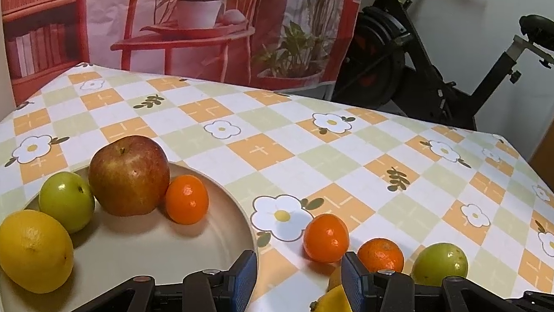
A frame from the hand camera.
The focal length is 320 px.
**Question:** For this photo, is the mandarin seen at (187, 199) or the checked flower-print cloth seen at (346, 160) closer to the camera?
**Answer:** the mandarin

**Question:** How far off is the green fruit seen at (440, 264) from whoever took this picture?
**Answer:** 21.8 centimetres

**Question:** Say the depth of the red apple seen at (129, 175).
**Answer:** 20.2 centimetres

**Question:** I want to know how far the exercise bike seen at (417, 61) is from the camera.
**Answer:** 118.2 centimetres

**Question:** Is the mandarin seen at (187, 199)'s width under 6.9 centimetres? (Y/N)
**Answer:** Y

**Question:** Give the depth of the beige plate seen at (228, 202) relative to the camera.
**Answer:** 24.4 centimetres

